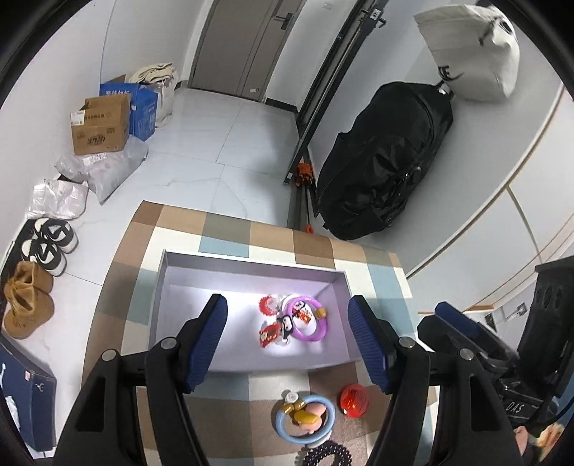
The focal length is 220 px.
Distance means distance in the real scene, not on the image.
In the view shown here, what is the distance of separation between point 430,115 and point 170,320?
54.1cm

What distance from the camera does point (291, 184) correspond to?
116.4 cm

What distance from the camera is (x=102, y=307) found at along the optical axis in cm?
15.9

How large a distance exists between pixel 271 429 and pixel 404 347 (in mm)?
169

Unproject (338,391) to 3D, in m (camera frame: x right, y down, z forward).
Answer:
(0.057, 0.161, 0.198)

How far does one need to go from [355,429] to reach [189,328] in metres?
0.223

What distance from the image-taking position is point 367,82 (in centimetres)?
74.6

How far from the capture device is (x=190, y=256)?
0.177 metres

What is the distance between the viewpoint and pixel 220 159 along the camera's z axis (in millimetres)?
1100

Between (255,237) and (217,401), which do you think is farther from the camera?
(255,237)

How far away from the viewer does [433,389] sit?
22.5cm

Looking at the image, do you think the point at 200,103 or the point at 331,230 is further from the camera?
the point at 200,103

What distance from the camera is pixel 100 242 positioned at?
573 millimetres

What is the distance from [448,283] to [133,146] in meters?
1.366

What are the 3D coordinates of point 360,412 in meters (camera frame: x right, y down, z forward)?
(0.081, 0.183, 0.181)

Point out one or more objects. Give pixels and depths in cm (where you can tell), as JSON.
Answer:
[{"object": "grey open box", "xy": [251, 265], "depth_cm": 19.8}, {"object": "checked table", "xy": [229, 229], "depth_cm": 28.7}, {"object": "black beaded bracelet", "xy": [323, 453]}, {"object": "red charm", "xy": [270, 333], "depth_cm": 20.3}, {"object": "black backpack", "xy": [383, 157], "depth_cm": 40.4}, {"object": "red round badge", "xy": [354, 400], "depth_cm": 18.9}]

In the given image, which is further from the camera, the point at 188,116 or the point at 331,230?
the point at 188,116

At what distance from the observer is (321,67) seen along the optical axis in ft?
4.955
